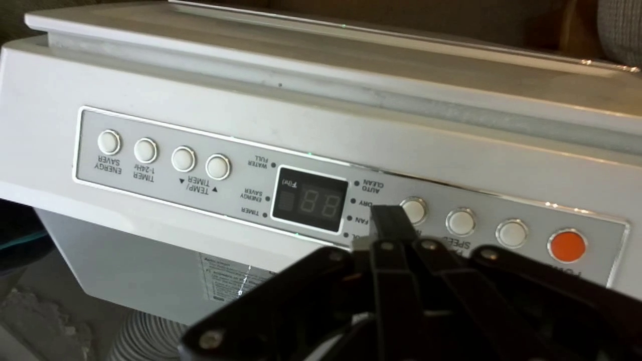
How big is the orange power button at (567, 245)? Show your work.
Actual size ~ 1.6 cm
Endpoints: (560, 232), (575, 261)
Size in pixels = sqrt((575 - 560)**2 + (261 - 232)**2) = 33 px
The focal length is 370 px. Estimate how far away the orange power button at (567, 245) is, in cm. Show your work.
Depth = focal length * actual size / size in pixels = 370 * 1.6 / 33 = 17.9 cm
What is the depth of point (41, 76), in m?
0.234
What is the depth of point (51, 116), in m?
0.236
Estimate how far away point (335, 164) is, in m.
0.205
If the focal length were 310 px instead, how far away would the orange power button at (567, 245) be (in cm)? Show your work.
Depth = focal length * actual size / size in pixels = 310 * 1.6 / 33 = 15.0 cm
